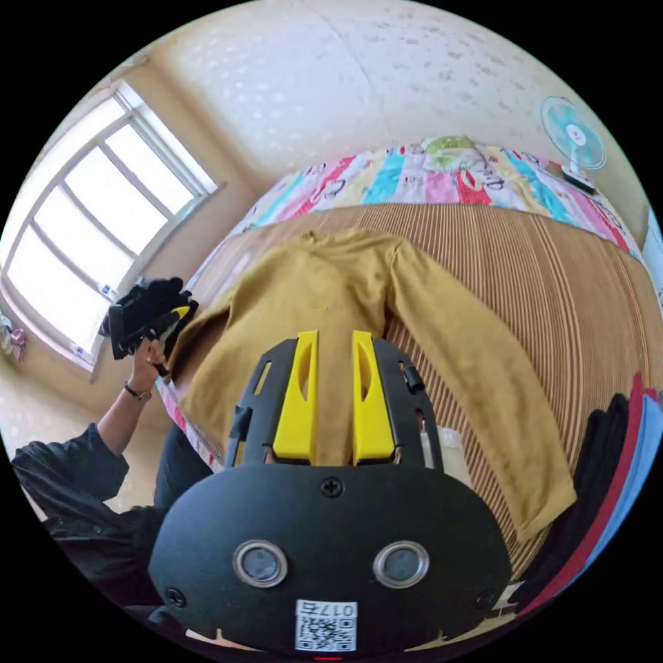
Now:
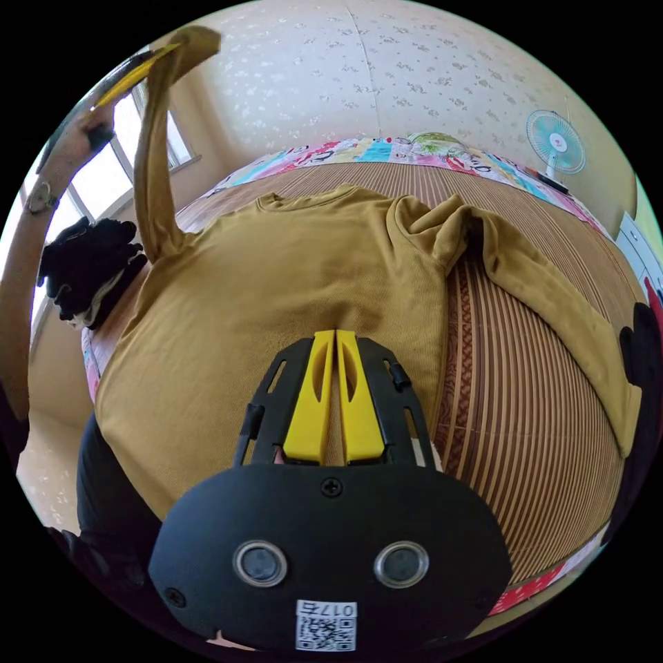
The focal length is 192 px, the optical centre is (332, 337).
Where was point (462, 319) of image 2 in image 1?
hidden
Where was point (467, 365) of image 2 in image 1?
hidden
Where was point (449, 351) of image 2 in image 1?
hidden
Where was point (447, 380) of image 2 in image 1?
hidden
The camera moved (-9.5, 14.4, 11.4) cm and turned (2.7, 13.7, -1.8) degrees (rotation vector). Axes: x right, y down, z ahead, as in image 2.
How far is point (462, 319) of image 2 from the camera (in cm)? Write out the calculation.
In image 1: hidden, so can't triangulate
Depth: about 14.9 cm
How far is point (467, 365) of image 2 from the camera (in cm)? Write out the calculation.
In image 1: hidden, so can't triangulate
Depth: about 12.9 cm
